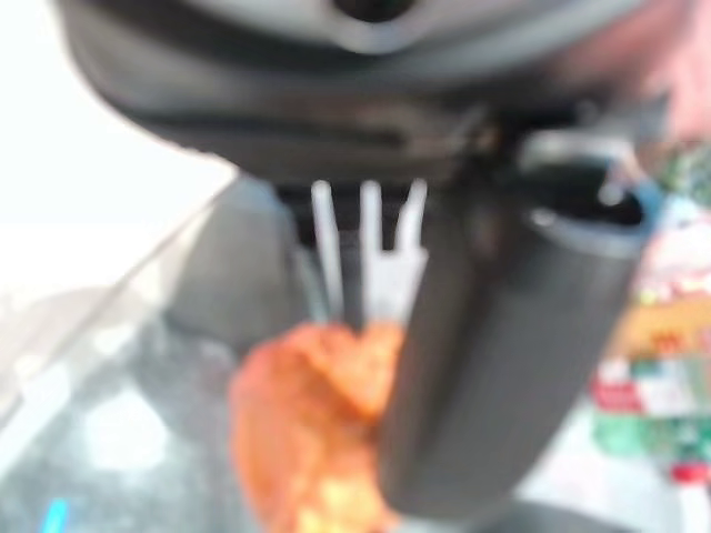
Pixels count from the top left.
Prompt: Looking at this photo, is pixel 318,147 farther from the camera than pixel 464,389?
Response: No.

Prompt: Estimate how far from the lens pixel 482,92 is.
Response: 4.7 centimetres.

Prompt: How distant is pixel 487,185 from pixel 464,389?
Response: 5.3 centimetres.

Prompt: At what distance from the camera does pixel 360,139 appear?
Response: 5.9 centimetres.

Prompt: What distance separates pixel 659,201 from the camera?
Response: 6.8 centimetres.

